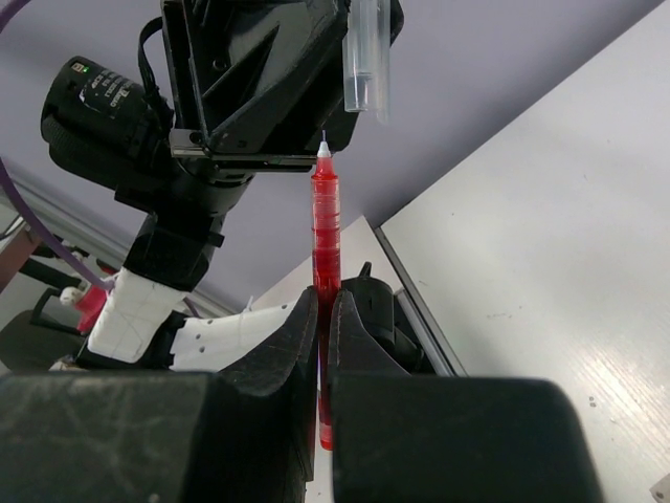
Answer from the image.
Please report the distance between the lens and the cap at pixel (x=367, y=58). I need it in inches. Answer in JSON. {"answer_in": 5.0}
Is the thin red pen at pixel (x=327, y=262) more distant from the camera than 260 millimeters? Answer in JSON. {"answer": false}
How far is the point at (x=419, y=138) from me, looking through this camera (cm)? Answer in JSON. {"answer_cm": 65.4}
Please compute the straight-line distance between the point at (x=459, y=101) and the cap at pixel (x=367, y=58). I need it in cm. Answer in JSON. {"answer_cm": 56.2}
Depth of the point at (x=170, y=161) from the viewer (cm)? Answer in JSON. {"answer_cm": 25.8}
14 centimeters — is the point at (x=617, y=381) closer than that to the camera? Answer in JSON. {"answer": false}
